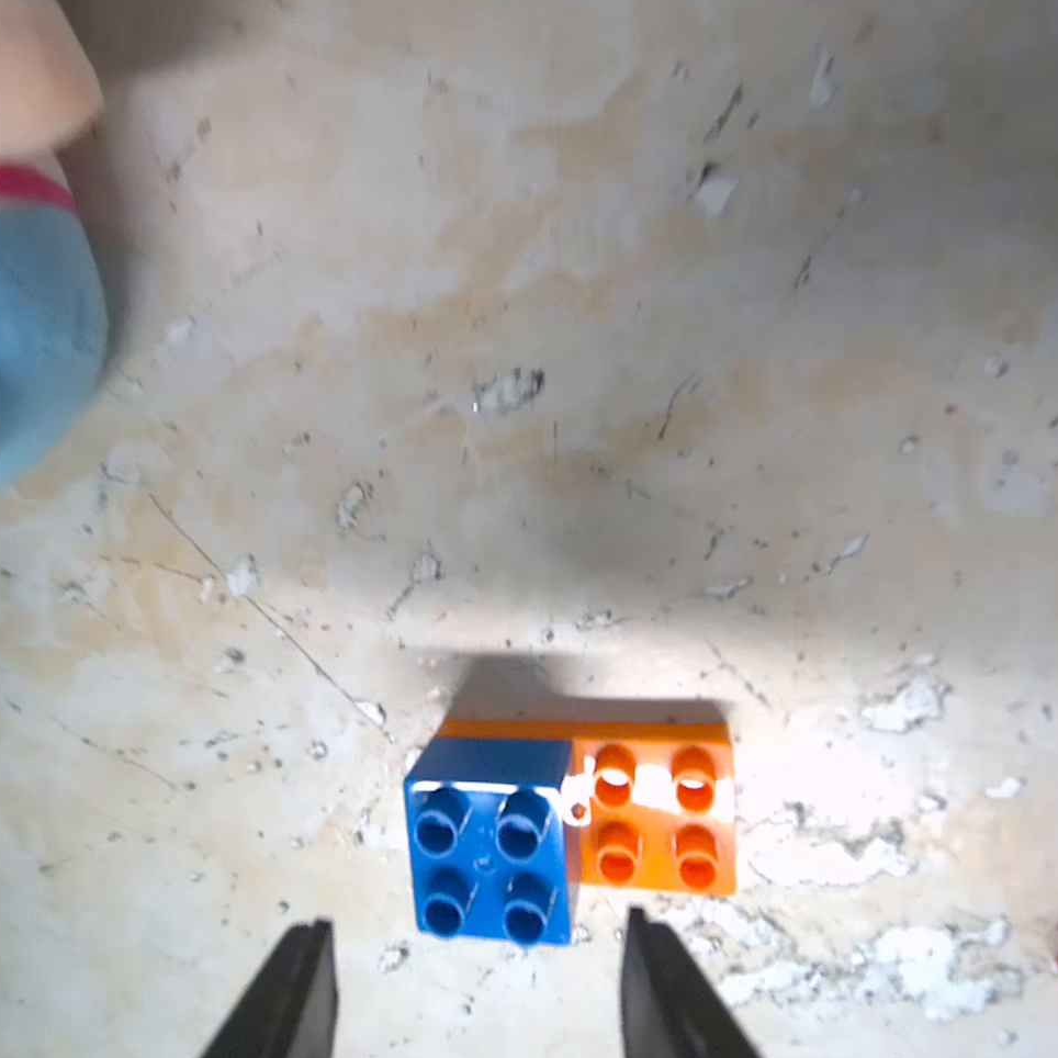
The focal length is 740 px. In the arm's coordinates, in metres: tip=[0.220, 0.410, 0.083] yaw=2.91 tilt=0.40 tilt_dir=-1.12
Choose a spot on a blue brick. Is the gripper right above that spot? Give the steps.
Blue brick: pixel (492, 846)
Where the gripper would land: (511, 805)
Error right in the image ~ -0.004 m
Error up in the image ~ -0.008 m
Image right, in the arm's axes = (cos(yaw), sin(yaw)) = (cos(2.91), sin(2.91)) = (-0.973, 0.230)
Image up, in the arm's axes = (-sin(yaw), cos(yaw)) = (-0.230, -0.973)
Move = error right * image right + error up * image up = -0.004 * (-0.973, 0.230) + (-0.008) * (-0.230, -0.973) = (0.006, 0.007) m
Target = tip + move = (0.220, 0.410) + (0.006, 0.007) = (0.226, 0.417) m
Length of the move = sqrt(0.006**2 + 0.007**2) = 0.009 m
Lined up (within 0.02 m)? 0.009 < 0.02, so yes
